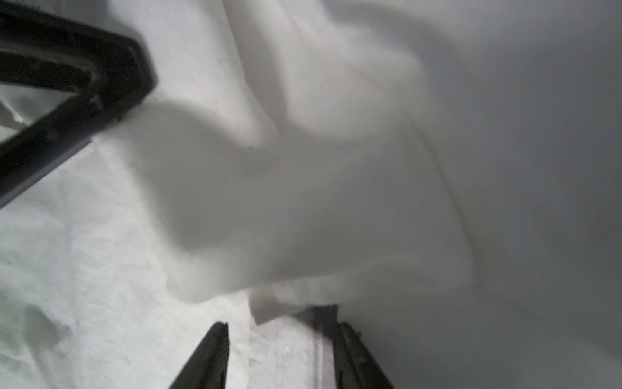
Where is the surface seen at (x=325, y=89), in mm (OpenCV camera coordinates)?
(4, -32, 86)

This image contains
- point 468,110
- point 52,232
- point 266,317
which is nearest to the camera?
point 468,110

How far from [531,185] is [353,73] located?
0.186 ft

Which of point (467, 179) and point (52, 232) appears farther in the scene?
point (52, 232)

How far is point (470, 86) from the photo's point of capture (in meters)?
0.08

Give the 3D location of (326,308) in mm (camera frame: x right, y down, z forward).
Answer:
(5, 39, 100)

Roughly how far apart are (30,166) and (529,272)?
0.13m

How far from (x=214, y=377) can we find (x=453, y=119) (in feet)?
0.34

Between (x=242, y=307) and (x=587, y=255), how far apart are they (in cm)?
11.0

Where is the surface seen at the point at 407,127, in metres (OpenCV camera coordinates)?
(0.028, -0.019, 0.082)

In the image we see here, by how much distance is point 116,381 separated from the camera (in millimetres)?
140

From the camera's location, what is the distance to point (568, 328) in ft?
0.26

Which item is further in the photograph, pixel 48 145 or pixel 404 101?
pixel 404 101

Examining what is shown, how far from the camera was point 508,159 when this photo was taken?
3.13 inches

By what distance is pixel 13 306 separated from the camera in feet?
0.53

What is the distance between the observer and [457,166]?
0.08 metres

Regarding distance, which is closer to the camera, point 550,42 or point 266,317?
point 550,42

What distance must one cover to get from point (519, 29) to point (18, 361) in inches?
12.58

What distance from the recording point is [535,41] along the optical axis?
7.5cm

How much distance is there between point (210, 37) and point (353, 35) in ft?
0.15

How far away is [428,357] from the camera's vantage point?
0.09m

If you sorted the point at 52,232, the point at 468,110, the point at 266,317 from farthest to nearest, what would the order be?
the point at 52,232 → the point at 266,317 → the point at 468,110

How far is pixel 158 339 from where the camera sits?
12.7 cm
